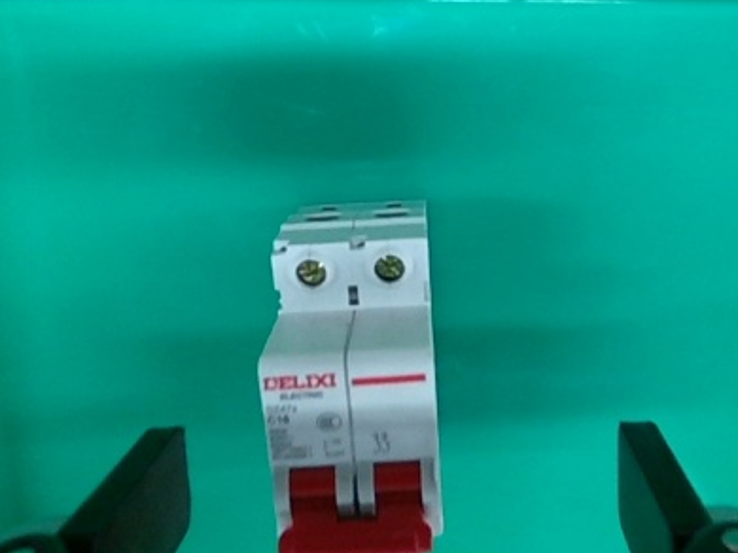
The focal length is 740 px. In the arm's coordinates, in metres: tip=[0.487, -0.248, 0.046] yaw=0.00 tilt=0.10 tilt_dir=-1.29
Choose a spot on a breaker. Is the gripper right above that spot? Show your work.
Breaker: at (354, 379)
Going straight down, the gripper lands at: (402, 438)
Offset right in the picture ≈ -0.009 m
Offset up in the picture ≈ 0.019 m
Picture right, in the arm's axes = (cos(yaw), sin(yaw)) = (cos(0.00), sin(0.00)) = (1.000, 0.000)
Picture up, in the arm's axes = (-sin(yaw), cos(yaw)) = (0.000, 1.000)
Move = offset right × picture right + offset up × picture up = -0.009 × (1.000, 0.000) + 0.019 × (0.000, 1.000) = (-0.009, 0.019) m
New position = tip + move = (0.487, -0.248) + (-0.009, 0.019) = (0.478, -0.229) m
Distance to move = √((-0.009)² + 0.019²) = 0.021 m
Lined up (within 0.02 m)? 0.021 ≥ 0.02, so no
